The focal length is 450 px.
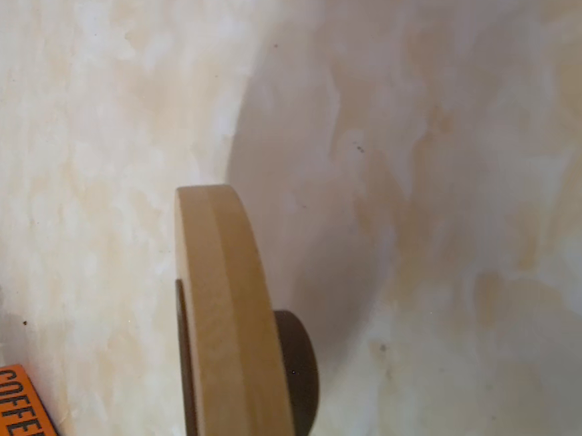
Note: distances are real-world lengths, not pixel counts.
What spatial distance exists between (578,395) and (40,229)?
0.32 meters

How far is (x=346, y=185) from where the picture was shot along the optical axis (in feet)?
0.46

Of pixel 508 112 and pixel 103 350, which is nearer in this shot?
pixel 508 112

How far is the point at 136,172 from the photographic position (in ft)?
0.72

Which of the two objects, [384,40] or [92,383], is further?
[92,383]

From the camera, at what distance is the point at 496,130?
0.366 ft

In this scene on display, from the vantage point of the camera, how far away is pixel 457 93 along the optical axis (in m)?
0.12

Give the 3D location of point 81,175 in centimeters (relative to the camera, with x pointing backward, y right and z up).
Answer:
(-26.0, -12.8, 2.4)

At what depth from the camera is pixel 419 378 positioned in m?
0.13

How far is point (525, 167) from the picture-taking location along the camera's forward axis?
108mm

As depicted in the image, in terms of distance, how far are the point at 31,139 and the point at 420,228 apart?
29.8 cm

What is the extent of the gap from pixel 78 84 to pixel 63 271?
115 mm

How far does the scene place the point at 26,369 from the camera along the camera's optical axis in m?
0.35

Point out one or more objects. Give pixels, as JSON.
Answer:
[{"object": "wooden disc", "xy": [239, 349]}]

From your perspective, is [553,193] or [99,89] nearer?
[553,193]

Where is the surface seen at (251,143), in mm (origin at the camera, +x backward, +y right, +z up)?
(-164, -16, 26)

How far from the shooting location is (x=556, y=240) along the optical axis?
105mm

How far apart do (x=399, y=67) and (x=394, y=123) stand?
0.01 m
